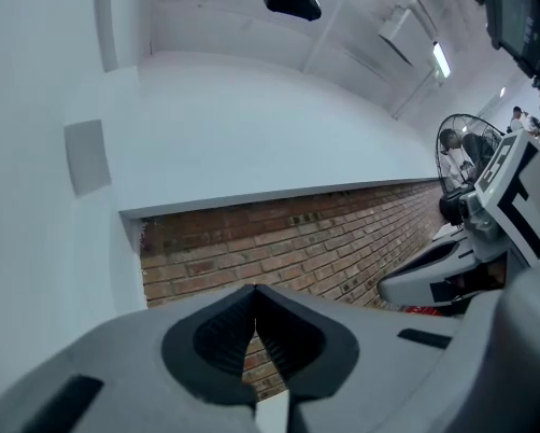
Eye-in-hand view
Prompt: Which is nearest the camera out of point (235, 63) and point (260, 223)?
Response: point (260, 223)

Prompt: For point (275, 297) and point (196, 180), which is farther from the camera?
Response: point (196, 180)

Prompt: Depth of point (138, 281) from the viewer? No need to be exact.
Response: 0.47 meters

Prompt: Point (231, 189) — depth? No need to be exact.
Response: 0.61 meters

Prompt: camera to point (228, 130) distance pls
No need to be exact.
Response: 0.74 meters

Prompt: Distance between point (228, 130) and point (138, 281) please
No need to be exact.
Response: 0.78 meters

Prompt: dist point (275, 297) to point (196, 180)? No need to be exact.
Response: 0.59 meters

